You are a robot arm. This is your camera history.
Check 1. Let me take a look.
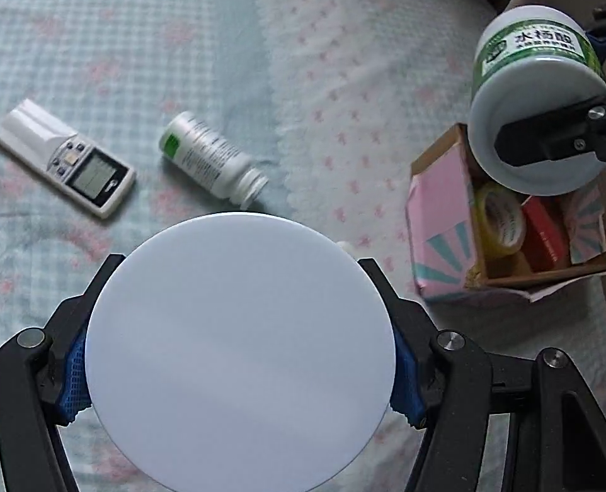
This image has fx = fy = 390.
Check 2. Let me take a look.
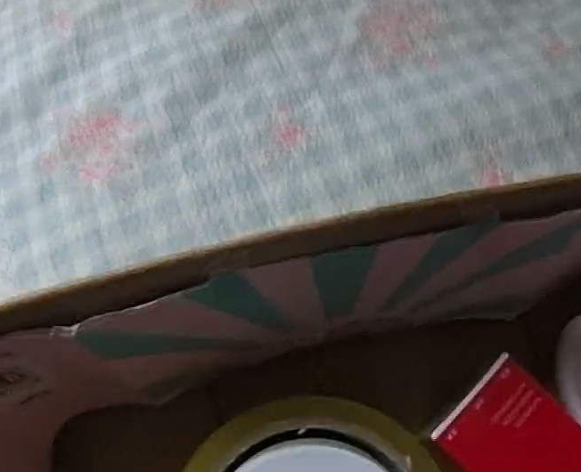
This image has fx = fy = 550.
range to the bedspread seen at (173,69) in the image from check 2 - 273 mm.
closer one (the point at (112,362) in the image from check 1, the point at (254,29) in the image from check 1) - The point at (112,362) in the image from check 1.
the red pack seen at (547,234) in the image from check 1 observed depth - 464 mm.
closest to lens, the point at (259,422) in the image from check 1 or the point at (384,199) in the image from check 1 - The point at (259,422) in the image from check 1.
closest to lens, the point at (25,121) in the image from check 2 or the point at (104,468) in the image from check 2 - The point at (104,468) in the image from check 2.
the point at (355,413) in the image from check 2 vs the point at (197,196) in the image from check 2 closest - The point at (355,413) in the image from check 2.
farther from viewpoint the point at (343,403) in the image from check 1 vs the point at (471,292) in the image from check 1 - The point at (471,292) in the image from check 1.
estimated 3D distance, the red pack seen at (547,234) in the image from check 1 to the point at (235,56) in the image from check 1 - 480 mm.
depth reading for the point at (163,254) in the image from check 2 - 234 mm.
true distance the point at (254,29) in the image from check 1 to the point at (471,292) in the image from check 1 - 413 mm.
